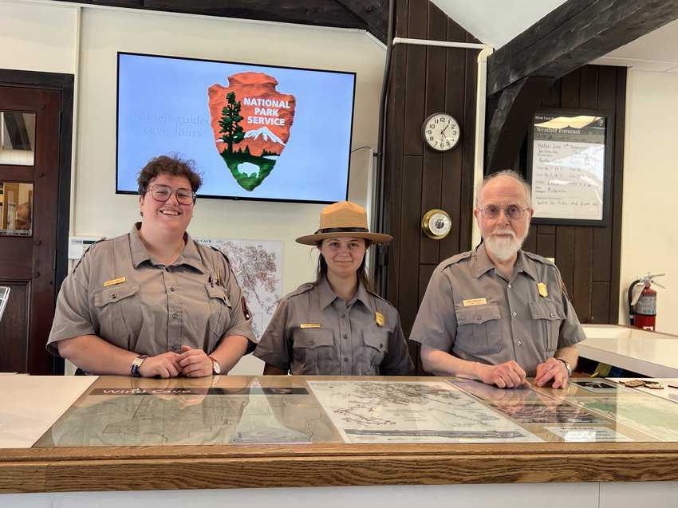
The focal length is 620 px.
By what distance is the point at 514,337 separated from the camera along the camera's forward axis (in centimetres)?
211

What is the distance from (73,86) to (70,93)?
48 mm

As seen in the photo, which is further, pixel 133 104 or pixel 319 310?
pixel 133 104

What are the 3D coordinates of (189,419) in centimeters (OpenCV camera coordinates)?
(-31, 34, 128)

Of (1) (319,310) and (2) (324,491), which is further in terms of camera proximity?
(1) (319,310)

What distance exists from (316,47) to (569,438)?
10.6 feet

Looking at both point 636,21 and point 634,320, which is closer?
point 636,21

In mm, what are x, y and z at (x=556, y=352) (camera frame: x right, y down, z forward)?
(783, 353, 2229)

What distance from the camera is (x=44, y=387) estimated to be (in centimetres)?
154

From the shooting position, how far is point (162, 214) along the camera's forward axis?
6.75ft

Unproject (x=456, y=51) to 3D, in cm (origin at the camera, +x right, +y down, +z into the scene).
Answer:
(70, -120, 366)

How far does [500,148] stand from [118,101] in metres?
2.21

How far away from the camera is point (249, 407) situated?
54.6 inches

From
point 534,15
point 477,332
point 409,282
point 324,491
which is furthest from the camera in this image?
point 409,282

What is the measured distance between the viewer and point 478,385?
5.84ft

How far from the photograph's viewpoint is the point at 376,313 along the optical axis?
2.34m

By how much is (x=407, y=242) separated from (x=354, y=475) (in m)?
2.60

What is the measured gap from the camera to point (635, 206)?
3.95m

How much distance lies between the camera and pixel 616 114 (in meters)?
3.90

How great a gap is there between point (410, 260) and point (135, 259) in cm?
193

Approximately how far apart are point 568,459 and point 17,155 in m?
3.56

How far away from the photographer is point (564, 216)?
3.83 metres

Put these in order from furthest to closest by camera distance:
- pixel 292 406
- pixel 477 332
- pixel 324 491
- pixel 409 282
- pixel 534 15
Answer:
pixel 409 282, pixel 534 15, pixel 477 332, pixel 292 406, pixel 324 491
